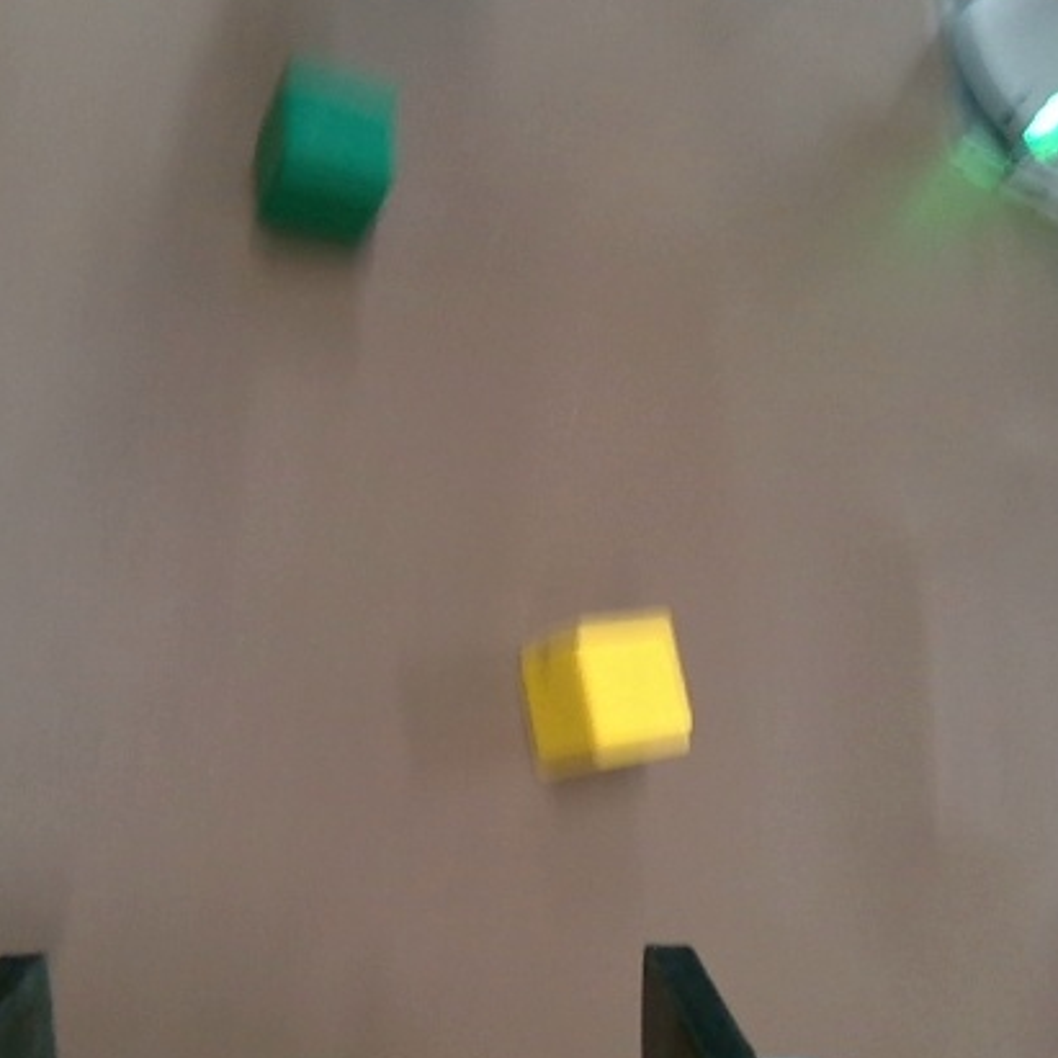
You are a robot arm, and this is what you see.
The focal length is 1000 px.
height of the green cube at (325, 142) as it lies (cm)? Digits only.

5

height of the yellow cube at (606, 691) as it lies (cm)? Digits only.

5

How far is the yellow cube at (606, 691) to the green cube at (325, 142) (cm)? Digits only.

26

